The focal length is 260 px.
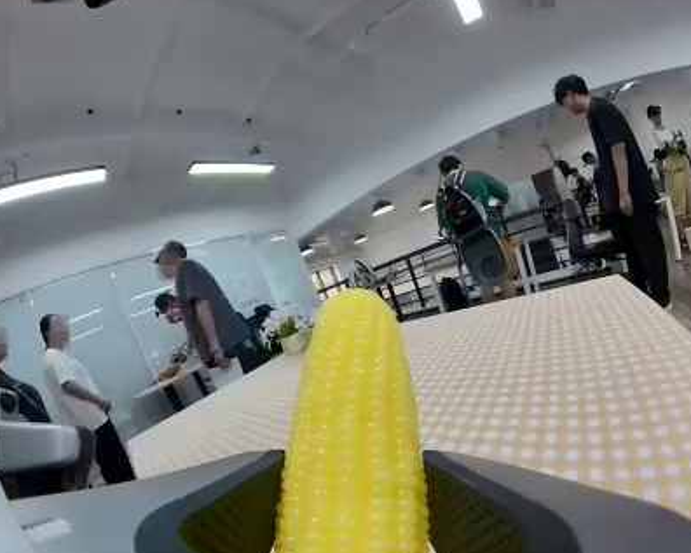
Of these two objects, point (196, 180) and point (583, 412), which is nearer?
point (583, 412)

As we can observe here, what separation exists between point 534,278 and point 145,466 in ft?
11.798

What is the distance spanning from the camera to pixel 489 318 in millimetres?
580

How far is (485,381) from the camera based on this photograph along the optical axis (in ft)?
1.095

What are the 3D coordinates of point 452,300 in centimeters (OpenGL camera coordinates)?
(134.6, -28.4, -315.3)

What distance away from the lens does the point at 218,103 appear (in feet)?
9.676

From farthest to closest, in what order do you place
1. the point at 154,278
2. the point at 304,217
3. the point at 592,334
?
the point at 304,217
the point at 154,278
the point at 592,334

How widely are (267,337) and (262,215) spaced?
4.145 meters

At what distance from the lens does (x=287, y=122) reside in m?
3.867

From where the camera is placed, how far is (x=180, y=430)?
0.564 m

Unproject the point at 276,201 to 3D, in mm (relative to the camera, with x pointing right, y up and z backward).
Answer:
(-1324, 1467, -5044)

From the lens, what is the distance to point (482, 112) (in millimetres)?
2863

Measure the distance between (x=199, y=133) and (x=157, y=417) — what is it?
3522 millimetres

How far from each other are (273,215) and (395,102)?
110.99 inches

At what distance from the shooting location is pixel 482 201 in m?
1.868

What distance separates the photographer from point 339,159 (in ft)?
13.848

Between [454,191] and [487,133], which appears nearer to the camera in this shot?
[454,191]

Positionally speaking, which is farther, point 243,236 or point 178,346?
point 243,236

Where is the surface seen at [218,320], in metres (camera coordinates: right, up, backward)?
(-0.753, -0.243, -1.470)

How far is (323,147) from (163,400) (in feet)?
14.366

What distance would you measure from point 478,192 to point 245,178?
4.025 m

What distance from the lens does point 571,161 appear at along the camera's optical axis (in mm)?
4860

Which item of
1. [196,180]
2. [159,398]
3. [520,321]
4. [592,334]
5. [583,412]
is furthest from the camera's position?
[196,180]
